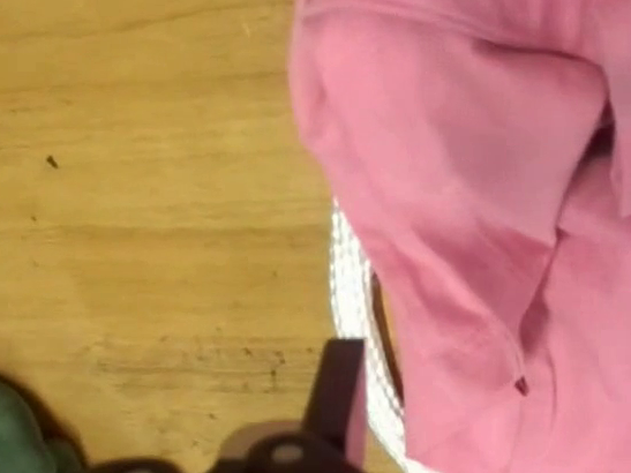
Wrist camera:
1. What distance separates the point at column 391, row 378 from the camera? Reply in plain English.
The point at column 391, row 378 sits about 274 mm away.
2. how far apart the point at column 177, row 317 and the point at column 111, row 166
Reply in plain English.
59 mm or so.
3. Please tell me the depth of the point at column 111, row 166 as seen from the camera. Reply in plain English.
293 mm.
4. Could you estimate how far the point at column 179, row 127 is from the camera? Reply in plain English.
Maybe 272 mm.
